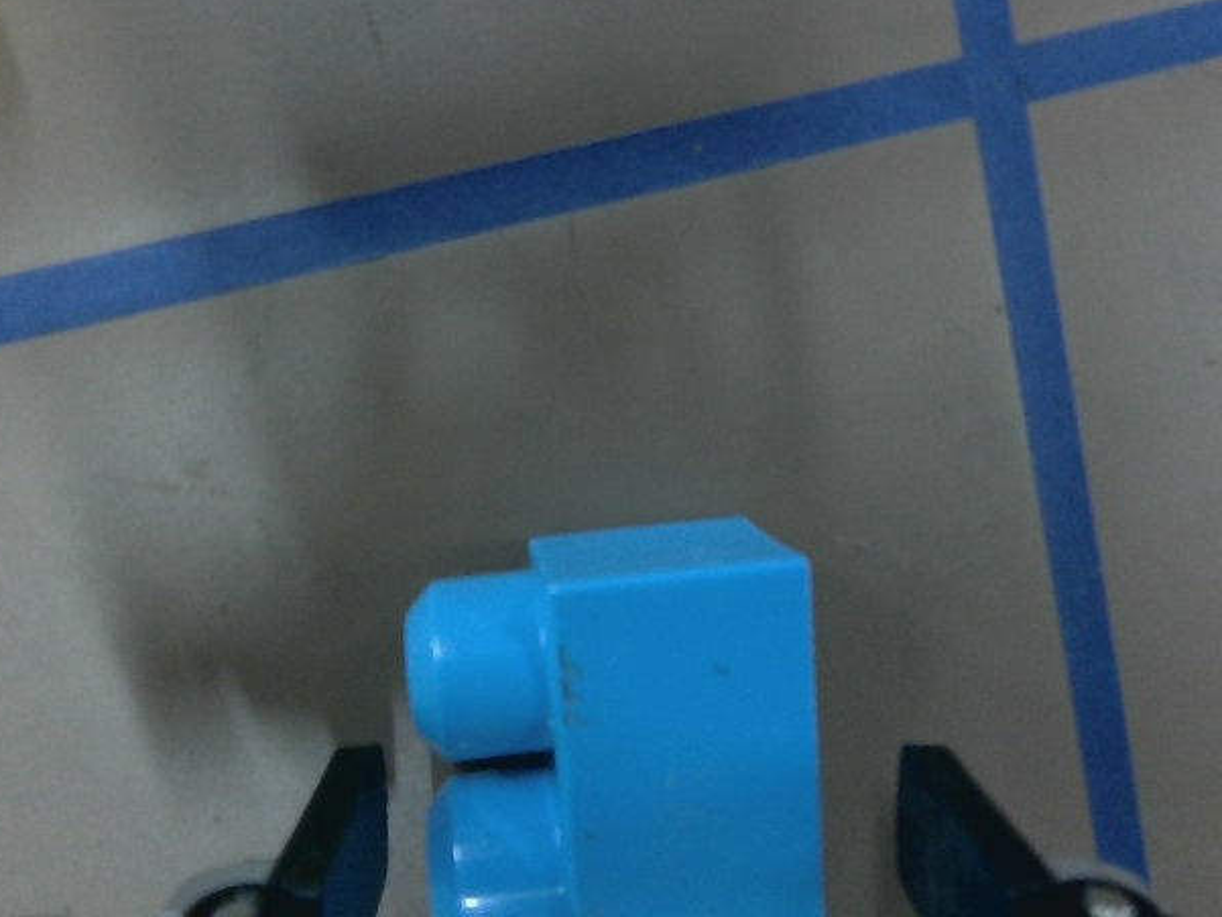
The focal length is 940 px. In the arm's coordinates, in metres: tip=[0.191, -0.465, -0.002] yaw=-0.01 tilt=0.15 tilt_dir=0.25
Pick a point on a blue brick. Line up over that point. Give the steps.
Blue brick: pixel (635, 732)
Where the gripper would land: (649, 770)
Gap right in the image ≈ -0.007 m
Gap up in the image ≈ 0.018 m
Image right, in the arm's axes = (cos(yaw), sin(yaw)) = (cos(-0.01), sin(-0.01)) = (1.000, -0.010)
Image up, in the arm's axes = (-sin(yaw), cos(yaw)) = (0.010, 1.000)
Move = gap right × image right + gap up × image up = -0.007 × (1.000, -0.010) + 0.018 × (0.010, 1.000) = (-0.007, 0.018) m
New position = tip + move = (0.191, -0.465) + (-0.007, 0.018) = (0.184, -0.447) m
Distance to move = √((-0.007)² + 0.018²) = 0.019 m
Lined up to begin with (within 0.02 m)? 0.019 < 0.02, so yes
